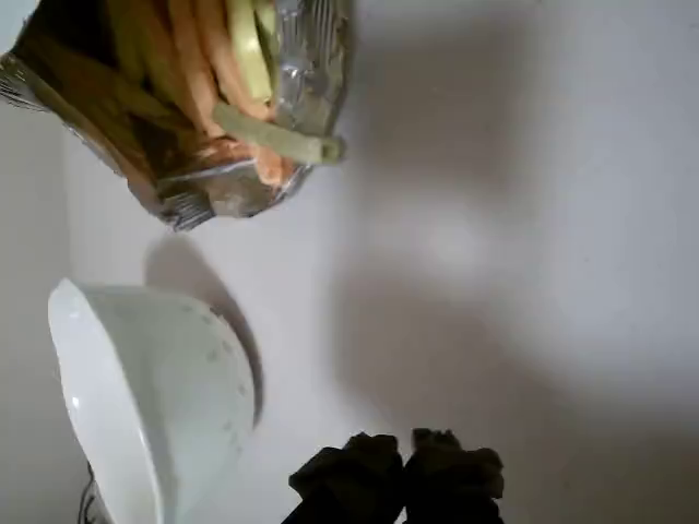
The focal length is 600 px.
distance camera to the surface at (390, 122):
6 inches.
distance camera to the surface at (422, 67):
6 inches.
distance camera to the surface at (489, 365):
6 inches.
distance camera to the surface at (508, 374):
6 inches.
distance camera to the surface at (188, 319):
8 inches.
